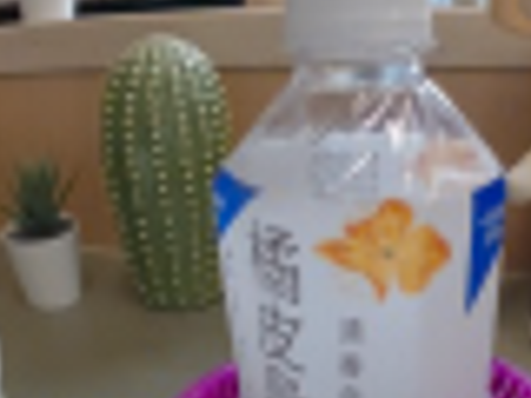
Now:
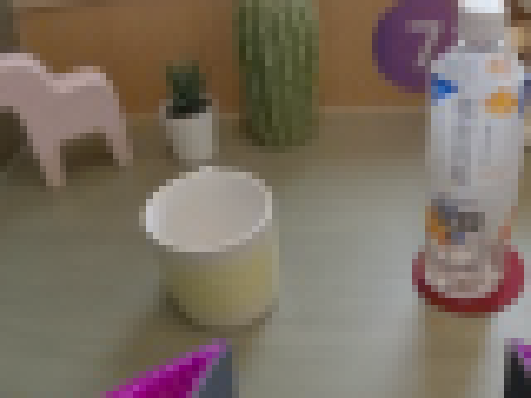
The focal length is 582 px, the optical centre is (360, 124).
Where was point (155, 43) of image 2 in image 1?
[39, 140]
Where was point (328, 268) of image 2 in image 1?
out of view
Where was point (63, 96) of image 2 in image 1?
out of view
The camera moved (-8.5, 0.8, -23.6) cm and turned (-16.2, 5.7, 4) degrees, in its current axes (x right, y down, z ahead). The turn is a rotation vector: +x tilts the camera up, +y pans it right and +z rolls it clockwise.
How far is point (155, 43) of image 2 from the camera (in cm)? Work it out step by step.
Match in image 1: (39, 140)
Lens distortion: too large to triangulate
Estimated depth ~ 64.4 cm
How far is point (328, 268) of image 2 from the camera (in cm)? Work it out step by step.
Match in image 1: out of view, so can't triangulate
Estimated depth ~ 45.7 cm
